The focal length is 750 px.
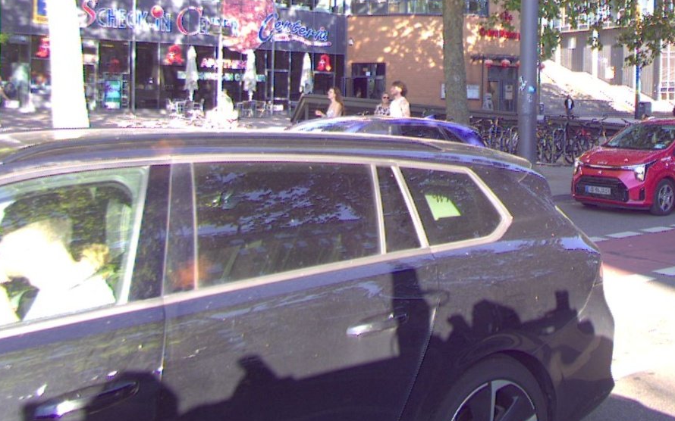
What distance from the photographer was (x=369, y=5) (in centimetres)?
4537

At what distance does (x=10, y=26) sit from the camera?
37.7 m

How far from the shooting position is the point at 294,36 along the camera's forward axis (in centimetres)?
4456

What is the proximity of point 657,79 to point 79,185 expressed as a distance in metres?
74.9

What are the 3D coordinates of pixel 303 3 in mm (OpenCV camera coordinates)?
(-1998, -11939, 44804)

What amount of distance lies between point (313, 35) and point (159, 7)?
899 centimetres

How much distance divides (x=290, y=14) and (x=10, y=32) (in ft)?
47.1

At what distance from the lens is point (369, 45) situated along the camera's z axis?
149 ft

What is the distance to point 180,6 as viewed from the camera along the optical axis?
41.2 metres

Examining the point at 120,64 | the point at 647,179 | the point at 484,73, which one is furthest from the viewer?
the point at 484,73

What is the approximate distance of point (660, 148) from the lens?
11.0m

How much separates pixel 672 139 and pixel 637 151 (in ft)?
2.97

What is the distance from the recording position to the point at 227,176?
243cm

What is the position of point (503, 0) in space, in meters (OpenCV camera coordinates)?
(4.02, -4.90, 17.56)

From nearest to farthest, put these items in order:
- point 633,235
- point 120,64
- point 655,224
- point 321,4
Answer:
1. point 633,235
2. point 655,224
3. point 120,64
4. point 321,4

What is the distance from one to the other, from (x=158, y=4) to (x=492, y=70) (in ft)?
68.3

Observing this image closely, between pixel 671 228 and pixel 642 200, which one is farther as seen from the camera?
pixel 642 200

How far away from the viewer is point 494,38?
43827 millimetres

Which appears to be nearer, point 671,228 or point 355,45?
point 671,228

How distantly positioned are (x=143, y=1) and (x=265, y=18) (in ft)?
22.1

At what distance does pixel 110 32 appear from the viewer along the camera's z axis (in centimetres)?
3983

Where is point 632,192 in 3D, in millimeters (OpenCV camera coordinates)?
(4425, -218, 10849)

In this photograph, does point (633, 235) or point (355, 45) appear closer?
point (633, 235)
